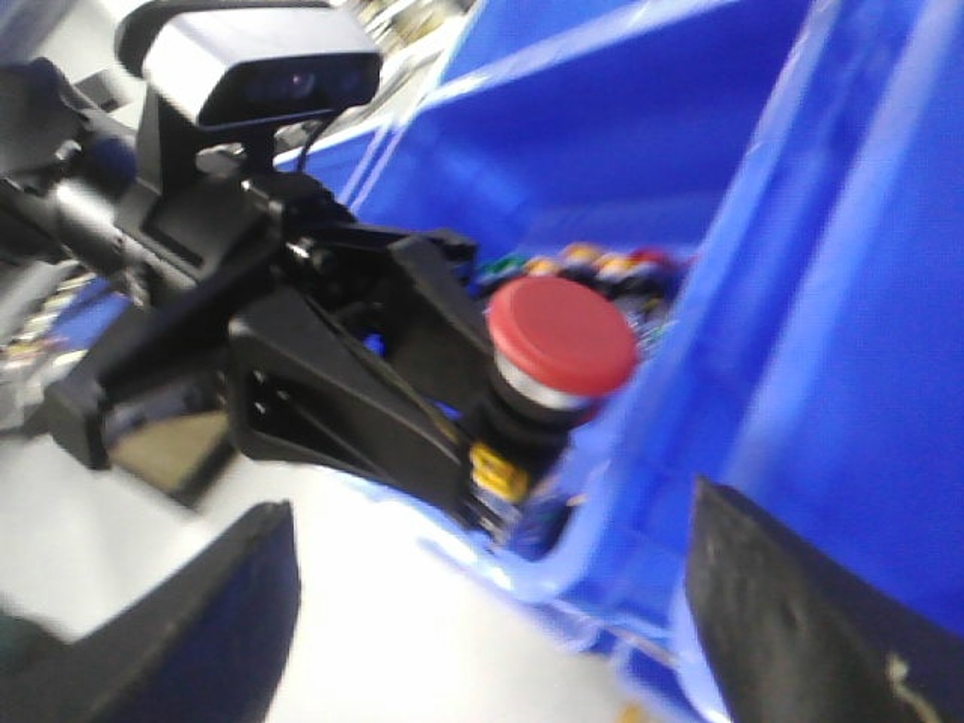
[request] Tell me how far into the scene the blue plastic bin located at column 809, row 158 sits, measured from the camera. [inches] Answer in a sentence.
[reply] It's roughly 12.3 inches from the lens.
